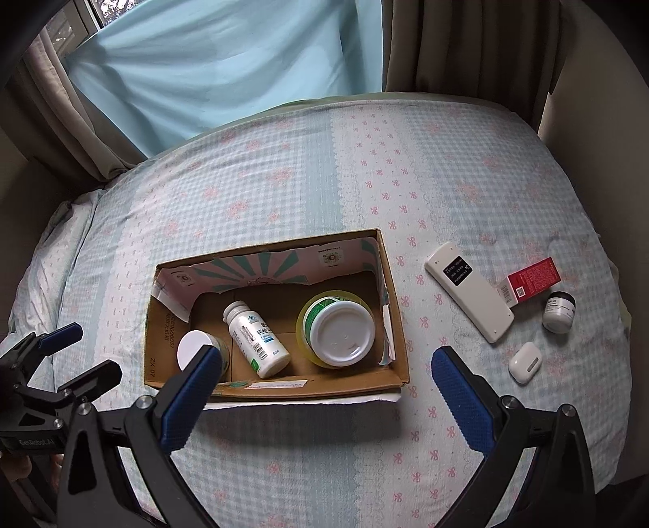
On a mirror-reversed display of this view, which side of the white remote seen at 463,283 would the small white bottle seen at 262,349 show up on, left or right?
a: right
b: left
a: right
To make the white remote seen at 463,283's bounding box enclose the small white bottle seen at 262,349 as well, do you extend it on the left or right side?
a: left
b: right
a: left
